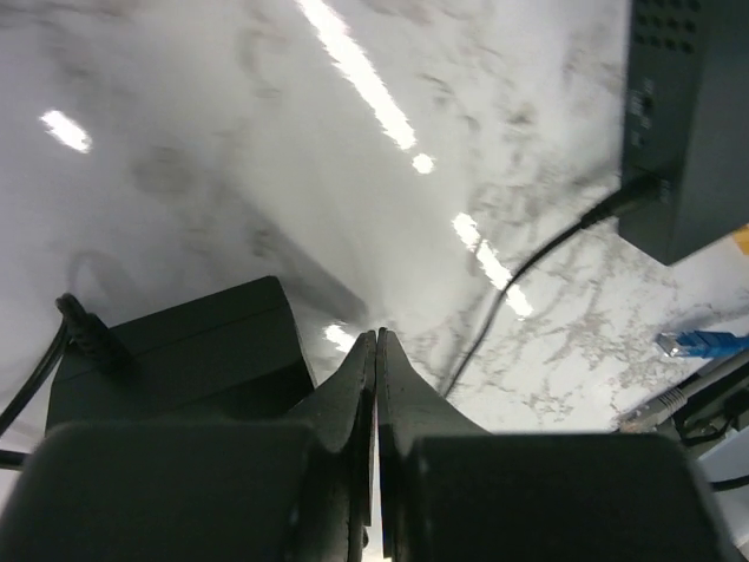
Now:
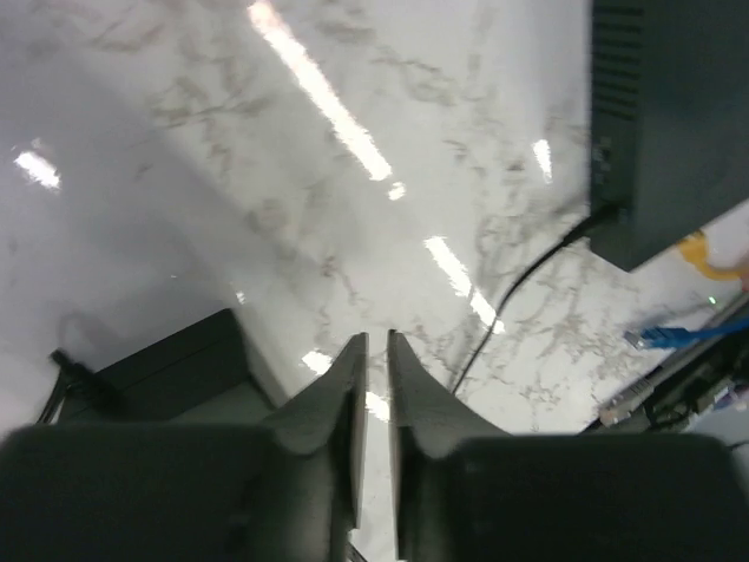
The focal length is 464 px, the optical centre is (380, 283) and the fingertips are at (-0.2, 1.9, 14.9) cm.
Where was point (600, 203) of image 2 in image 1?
[635, 172]
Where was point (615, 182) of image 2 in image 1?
[656, 144]
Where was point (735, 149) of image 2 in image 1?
out of view
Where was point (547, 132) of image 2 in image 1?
[567, 72]
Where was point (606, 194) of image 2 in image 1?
[644, 160]
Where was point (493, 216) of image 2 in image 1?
[489, 185]
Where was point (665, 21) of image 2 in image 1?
out of view
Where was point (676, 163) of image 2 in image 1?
[745, 119]
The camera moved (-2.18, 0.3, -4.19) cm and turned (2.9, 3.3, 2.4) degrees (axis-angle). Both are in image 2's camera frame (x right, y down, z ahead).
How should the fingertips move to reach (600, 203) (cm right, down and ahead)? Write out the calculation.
In image 1: (635, 172)
Lens distortion: small
With the camera's turn undone = (635, 172) rotated by (-2.9, -3.3, -2.4) degrees = (595, 190)
Disparity in y = 190 − 203 = -13 px
Pixels from centre = 190 − 283 = -93 px
Depth = (focal length × move down − pixels from centre × move ahead) ÷ disparity = (464 × 0.3 − (-93) × (-4.19)) ÷ (-13) = (139.2 − 389.67) ÷ (-13) = -250.47 ÷ (-13) = 19.3 cm
Right of the camera = (x − centre x) × depth ÷ focal length = (600 − 380) × 19.3 ÷ 464 = 9.2 cm
Down from the camera = (y − centre y) × depth ÷ focal length = (203 − 283) × 19.3 ÷ 464 = -3.3 cm
Offset = (right, down, depth) − fingertips = (9.2, -3.3, 19.3) − (-0.2, 1.9, 14.9) = (9.4, -5.2, 4.4) cm
Between the fingers? no
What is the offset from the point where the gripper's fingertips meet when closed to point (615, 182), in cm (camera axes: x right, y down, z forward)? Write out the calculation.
In image 1: (656, 144)
Lens distortion: small
With the camera's turn undone = (656, 144) rotated by (-2.9, -3.3, -2.4) degrees = (612, 163)
Disparity in y = 163 − 182 = -19 px
Pixels from centre = 163 − 283 = -120 px
Depth = (focal length × move down − pixels from centre × move ahead) ÷ disparity = (464 × 0.3 − (-120) × (-4.19)) ÷ (-19) = (139.2 − 502.8) ÷ (-19) = -363.6 ÷ (-19) = 19.1 cm
Right of the camera = (x − centre x) × depth ÷ focal length = (615 − 380) × 19.1 ÷ 464 = 9.7 cm
Down from the camera = (y − centre y) × depth ÷ focal length = (182 − 283) × 19.1 ÷ 464 = -4.2 cm
Offset = (right, down, depth) − fingertips = (9.7, -4.2, 19.1) − (-0.2, 1.9, 14.9) = (9.9, -6.1, 4.2) cm
Between the fingers? no
